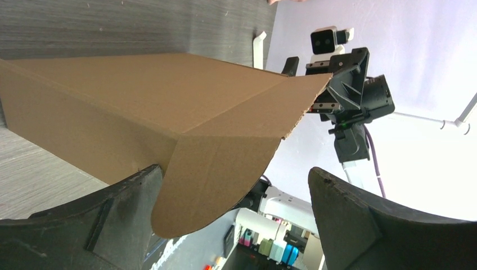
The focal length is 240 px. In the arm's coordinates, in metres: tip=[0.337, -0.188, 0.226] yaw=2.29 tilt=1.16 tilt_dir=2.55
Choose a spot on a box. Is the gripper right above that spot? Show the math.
Box: at (189, 112)
Where the gripper would land: (25, 99)
Error right in the picture: about 0.014 m
Error up in the picture: about 0.020 m (measured parallel to the ground, though from here the point appears below the landing spot)
Picture right, in the arm's axes = (cos(yaw), sin(yaw)) = (cos(2.29), sin(2.29)) = (-0.659, 0.752)
Picture up, in the arm's axes = (-sin(yaw), cos(yaw)) = (-0.752, -0.659)
Move = error right * picture right + error up * picture up = 0.014 * (-0.659, 0.752) + 0.020 * (-0.752, -0.659) = (-0.024, -0.003) m
New position = tip + move = (0.337, -0.188) + (-0.024, -0.003) = (0.313, -0.191) m
Length of the move = sqrt((-0.024)^2 + (-0.003)^2) = 0.024 m
Lined up (within 0.02 m)? 0.024 >= 0.02, so no
